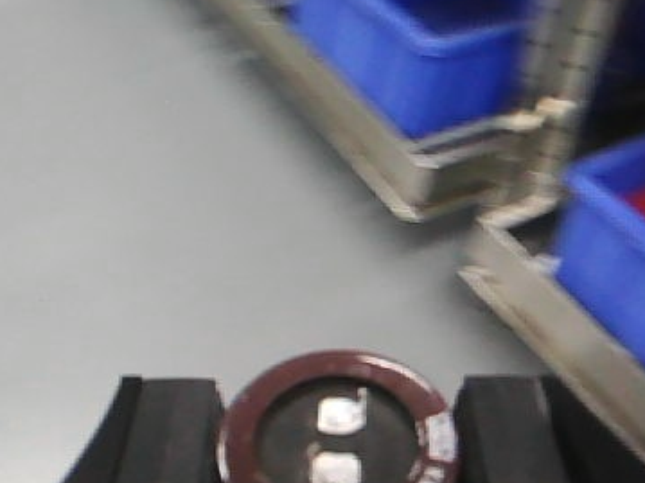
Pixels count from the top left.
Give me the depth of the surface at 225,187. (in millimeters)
Looks like 1613 millimeters.
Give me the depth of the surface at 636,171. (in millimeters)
Looks like 1023 millimeters.
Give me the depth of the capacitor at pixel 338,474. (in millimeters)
Looks like 115 millimeters.
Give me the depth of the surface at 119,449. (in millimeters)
Looks like 111 millimeters.
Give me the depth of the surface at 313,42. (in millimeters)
Looks like 1316 millimeters.
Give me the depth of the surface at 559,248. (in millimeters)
Looks like 1047 millimeters.
